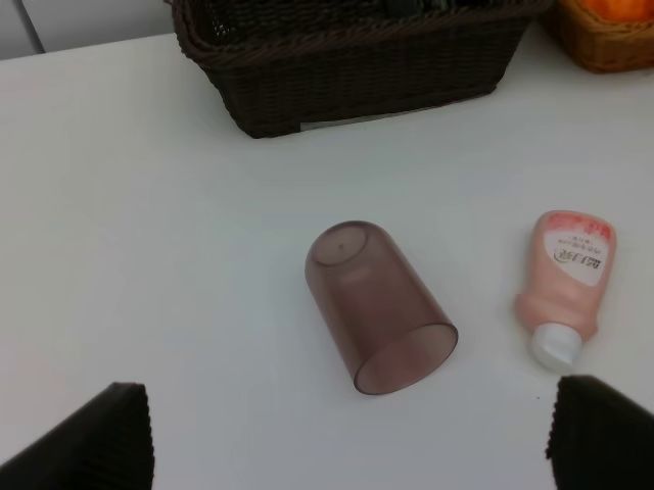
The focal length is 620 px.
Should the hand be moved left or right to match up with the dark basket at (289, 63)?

Left

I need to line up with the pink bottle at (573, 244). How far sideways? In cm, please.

Right by 14.3 cm

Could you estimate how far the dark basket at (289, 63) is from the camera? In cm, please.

Roughly 43.8 cm

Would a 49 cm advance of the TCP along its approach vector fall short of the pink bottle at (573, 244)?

No

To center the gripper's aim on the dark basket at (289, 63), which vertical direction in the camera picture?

Up

